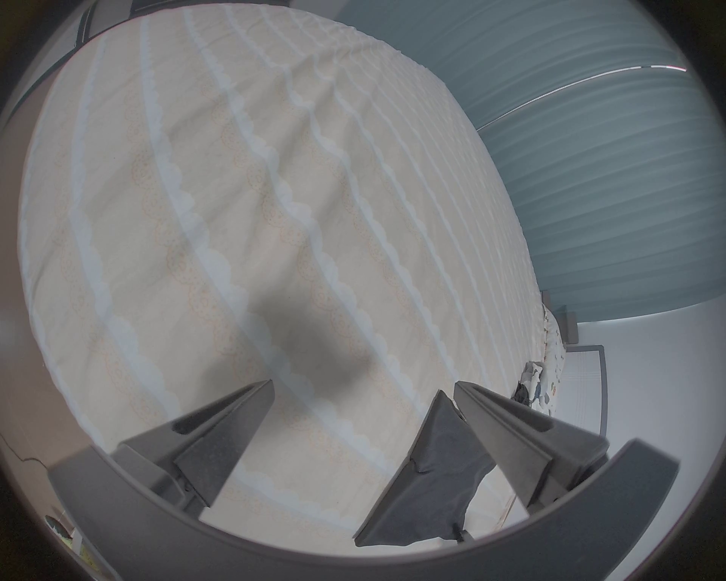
Which is nearer to us in this shot, the spot at pixel (416, 300) or the spot at pixel (500, 203)?
Options: the spot at pixel (500, 203) | the spot at pixel (416, 300)
the spot at pixel (416, 300)
Which is nearer to us in this shot, the spot at pixel (369, 344) or the spot at pixel (454, 247)?
Options: the spot at pixel (454, 247) | the spot at pixel (369, 344)
the spot at pixel (369, 344)
Which is nearer to us in this shot, the spot at pixel (359, 152) or the spot at pixel (505, 186)?
Options: the spot at pixel (359, 152) | the spot at pixel (505, 186)
the spot at pixel (359, 152)
Checking: how far is the spot at pixel (398, 204) from my camera right now?
Options: 11 centimeters | 23 centimeters | 3 centimeters | 6 centimeters
23 centimeters
